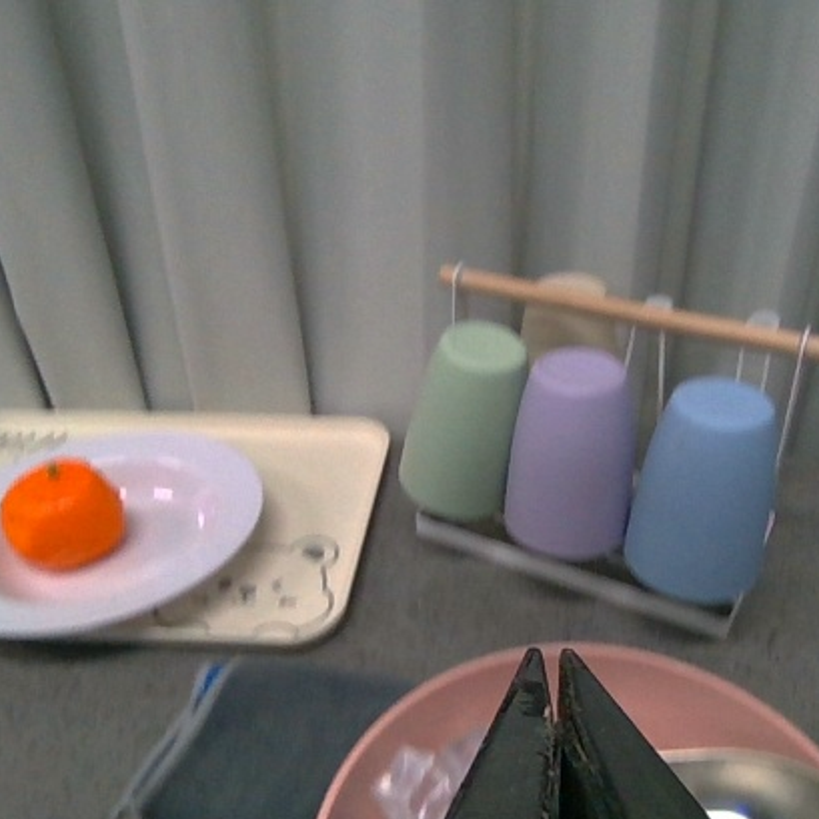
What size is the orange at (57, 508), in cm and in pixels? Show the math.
True size ≈ 7.1 cm
Edge pixels: (37, 470), (87, 563)
Size in pixels = √((87 − 37)² + (563 − 470)²) = 106 px
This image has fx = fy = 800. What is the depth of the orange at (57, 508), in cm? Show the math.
Depth = focal length × true size ÷ size in pixels = 800 × 7.1 ÷ 106 = 53.6 cm
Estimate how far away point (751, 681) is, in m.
0.465
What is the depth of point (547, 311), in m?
0.537
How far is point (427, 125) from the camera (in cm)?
54.3
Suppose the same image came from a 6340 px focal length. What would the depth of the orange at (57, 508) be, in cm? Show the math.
Depth = focal length × true size ÷ size in pixels = 6340 × 7.1 ÷ 106 = 424.7 cm
